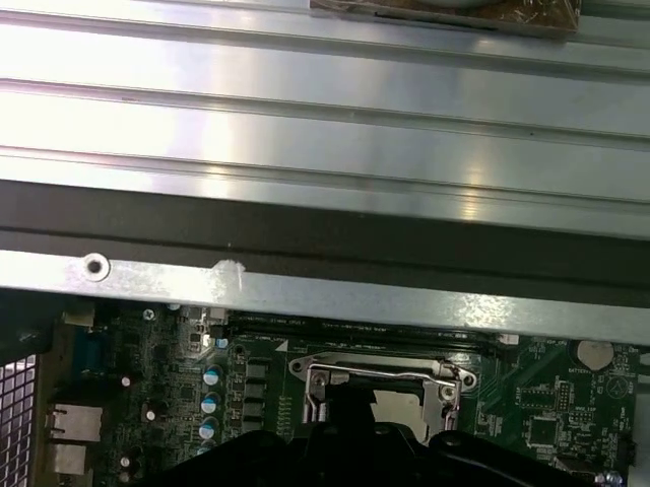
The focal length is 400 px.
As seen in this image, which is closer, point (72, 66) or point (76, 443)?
point (76, 443)

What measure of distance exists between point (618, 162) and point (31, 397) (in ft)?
1.120

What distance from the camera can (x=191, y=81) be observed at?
0.238m

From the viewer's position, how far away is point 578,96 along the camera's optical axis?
24.3 centimetres

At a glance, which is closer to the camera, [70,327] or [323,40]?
[70,327]

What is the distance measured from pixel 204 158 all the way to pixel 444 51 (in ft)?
0.522

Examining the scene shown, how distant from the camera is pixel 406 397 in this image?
0.705ft

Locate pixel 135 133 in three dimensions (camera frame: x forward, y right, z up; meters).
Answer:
(0.238, -0.113, 0.069)

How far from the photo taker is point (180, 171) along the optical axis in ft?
0.793

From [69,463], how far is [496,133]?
0.291 metres

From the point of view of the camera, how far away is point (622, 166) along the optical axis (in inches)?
9.59

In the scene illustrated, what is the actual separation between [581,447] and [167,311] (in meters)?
0.246

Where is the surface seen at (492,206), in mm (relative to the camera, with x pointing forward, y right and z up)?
(243, 101, 26)

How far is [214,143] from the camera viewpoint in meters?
0.240

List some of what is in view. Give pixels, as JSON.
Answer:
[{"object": "socket", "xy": [381, 391]}]

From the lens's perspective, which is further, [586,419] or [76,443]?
[586,419]

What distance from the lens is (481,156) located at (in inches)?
9.57

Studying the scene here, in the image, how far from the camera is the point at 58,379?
197mm
